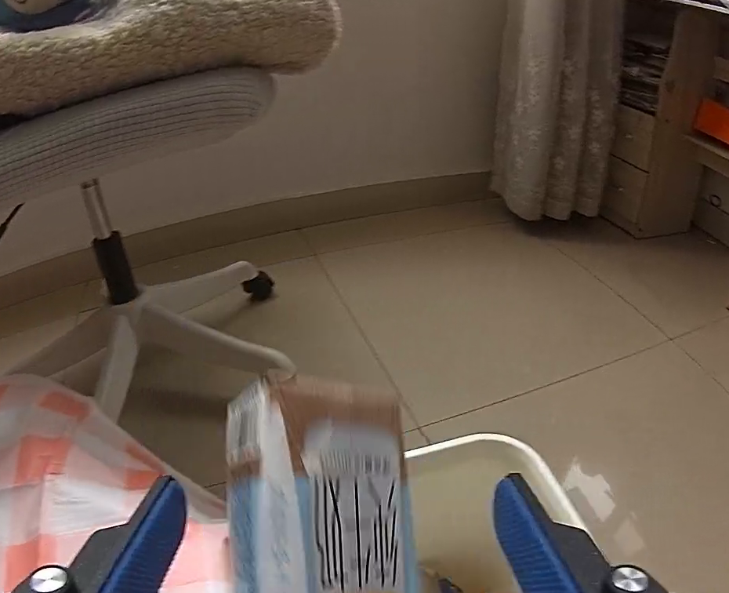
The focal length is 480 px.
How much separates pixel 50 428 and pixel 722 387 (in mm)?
1057

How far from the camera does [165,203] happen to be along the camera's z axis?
116.2 centimetres

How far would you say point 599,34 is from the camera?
3.226 feet

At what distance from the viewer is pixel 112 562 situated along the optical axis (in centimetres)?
7.1

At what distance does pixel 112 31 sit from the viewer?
363 millimetres

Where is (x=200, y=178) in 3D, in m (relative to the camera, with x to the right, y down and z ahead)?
(-0.413, -0.310, 1.163)

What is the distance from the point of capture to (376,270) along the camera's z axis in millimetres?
1099

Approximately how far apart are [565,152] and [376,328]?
0.690 metres

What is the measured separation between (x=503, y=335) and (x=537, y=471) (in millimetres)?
593

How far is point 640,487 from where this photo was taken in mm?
582

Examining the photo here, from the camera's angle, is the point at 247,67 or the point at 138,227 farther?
the point at 138,227

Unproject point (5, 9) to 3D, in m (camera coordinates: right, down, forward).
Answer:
(-0.386, -0.341, 0.355)

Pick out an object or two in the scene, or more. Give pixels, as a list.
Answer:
- white trash bin (531, 473)

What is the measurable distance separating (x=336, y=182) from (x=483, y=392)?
76.3 centimetres

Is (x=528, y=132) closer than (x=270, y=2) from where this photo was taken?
No

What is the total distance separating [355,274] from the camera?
3.566ft

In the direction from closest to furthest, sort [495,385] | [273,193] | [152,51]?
[152,51] < [495,385] < [273,193]

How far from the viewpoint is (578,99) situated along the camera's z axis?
1051mm
